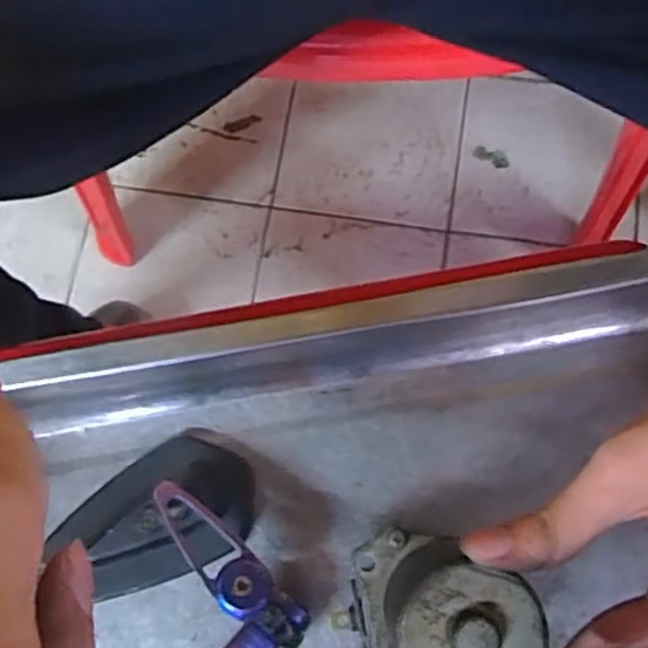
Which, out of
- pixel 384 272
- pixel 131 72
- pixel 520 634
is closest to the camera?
pixel 520 634

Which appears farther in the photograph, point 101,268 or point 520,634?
point 101,268

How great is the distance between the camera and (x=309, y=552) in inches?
13.45

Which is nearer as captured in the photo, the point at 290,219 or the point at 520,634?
the point at 520,634

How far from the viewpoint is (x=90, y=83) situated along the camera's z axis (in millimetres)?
321

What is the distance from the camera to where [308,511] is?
13.68 inches

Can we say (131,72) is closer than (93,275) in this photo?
Yes

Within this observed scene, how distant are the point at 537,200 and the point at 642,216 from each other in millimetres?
116

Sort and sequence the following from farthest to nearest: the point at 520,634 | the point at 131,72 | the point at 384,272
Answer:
1. the point at 384,272
2. the point at 131,72
3. the point at 520,634

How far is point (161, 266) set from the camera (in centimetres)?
84.0

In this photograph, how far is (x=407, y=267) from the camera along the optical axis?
0.803 metres

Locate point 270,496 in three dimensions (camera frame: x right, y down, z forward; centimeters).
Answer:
(-2.5, 8.2, 34.8)

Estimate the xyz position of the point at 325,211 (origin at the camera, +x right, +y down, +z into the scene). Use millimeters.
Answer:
(2, -126, 847)

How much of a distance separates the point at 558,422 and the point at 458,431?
4.9 centimetres

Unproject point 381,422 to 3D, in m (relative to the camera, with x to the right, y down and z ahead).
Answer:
(0.028, 0.048, 0.357)

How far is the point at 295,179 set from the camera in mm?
857

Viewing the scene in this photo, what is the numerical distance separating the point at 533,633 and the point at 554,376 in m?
0.150

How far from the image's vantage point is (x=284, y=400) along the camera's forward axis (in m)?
0.359

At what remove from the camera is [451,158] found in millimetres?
858

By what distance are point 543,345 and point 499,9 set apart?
161 mm

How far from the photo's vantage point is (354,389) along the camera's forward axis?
0.360m

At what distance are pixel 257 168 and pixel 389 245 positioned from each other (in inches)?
7.06

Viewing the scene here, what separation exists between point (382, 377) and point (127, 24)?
196mm
